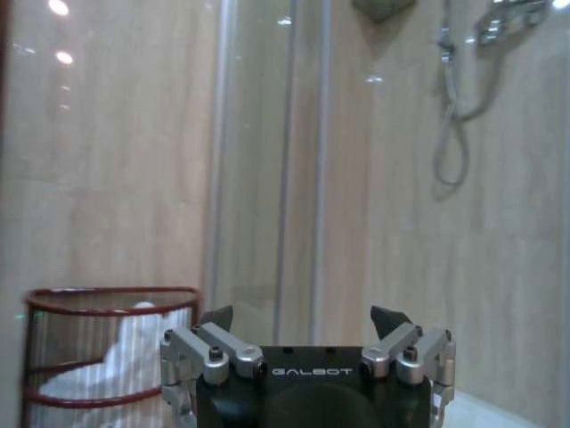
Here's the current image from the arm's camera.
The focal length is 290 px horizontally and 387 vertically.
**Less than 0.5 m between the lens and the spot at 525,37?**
No.

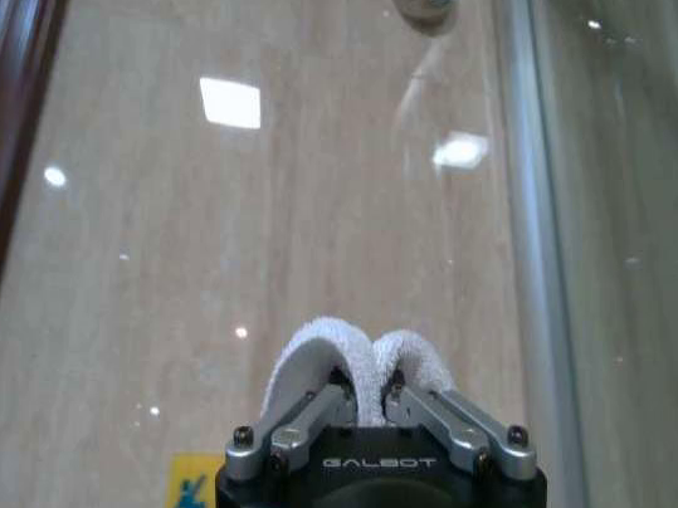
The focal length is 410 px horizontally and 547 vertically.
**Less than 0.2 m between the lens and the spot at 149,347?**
No.

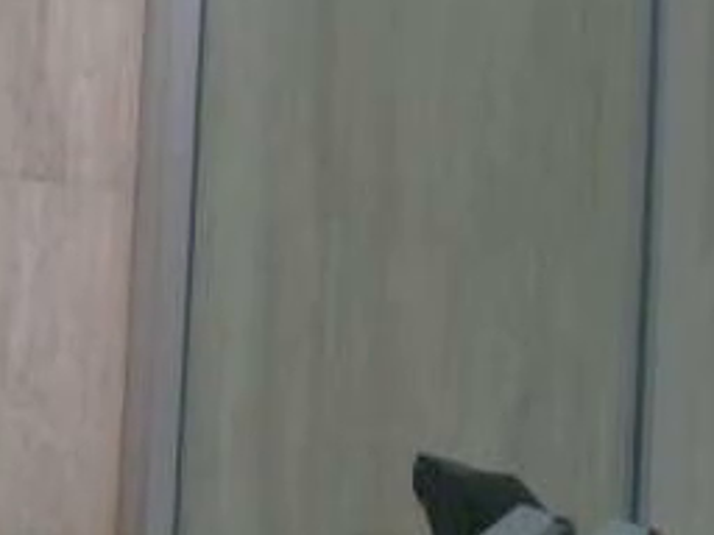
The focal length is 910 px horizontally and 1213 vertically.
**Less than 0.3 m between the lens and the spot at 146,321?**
No.

